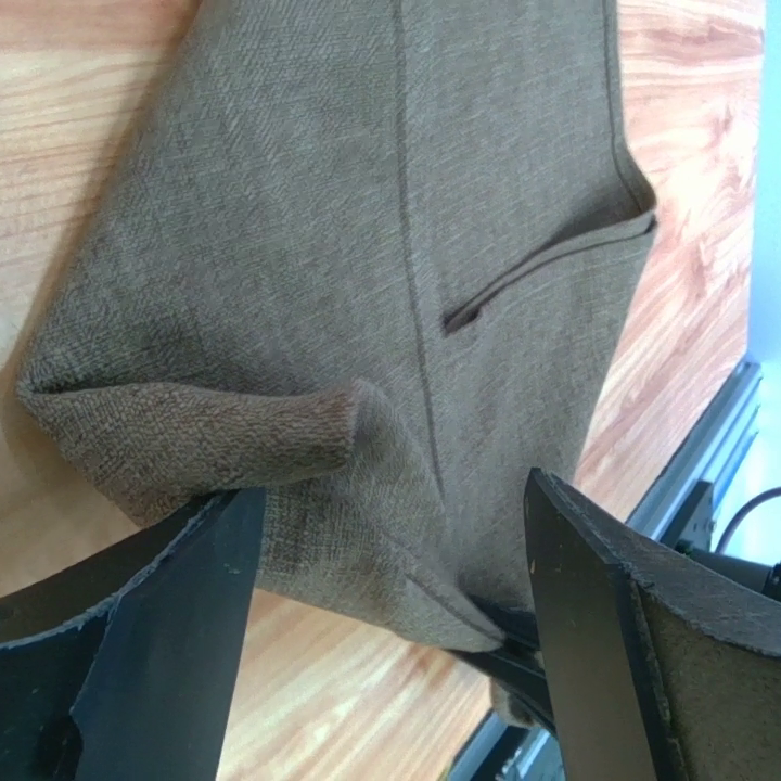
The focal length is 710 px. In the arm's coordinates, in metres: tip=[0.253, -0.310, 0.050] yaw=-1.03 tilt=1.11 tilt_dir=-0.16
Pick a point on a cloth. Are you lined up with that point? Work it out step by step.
Cloth: at (330, 327)
Where the gripper would land if lowered straight down: (310, 470)
Offset right in the image ≈ 0.023 m
Offset up in the image ≈ 0.033 m
Image right, in the arm's axes = (cos(yaw), sin(yaw)) = (cos(-1.03), sin(-1.03)) = (0.515, -0.857)
Image up, in the arm's axes = (-sin(yaw), cos(yaw)) = (0.857, 0.515)
Move = offset right × image right + offset up × image up = 0.023 × (0.515, -0.857) + 0.033 × (0.857, 0.515) = (0.040, -0.003) m
Goal = tip + move = (0.253, -0.310) + (0.040, -0.003) = (0.293, -0.313) m
Length of the move = √(0.040² + (-0.003)²) = 0.040 m
Lined up (within 0.02 m)? 0.040 ≥ 0.02, so no
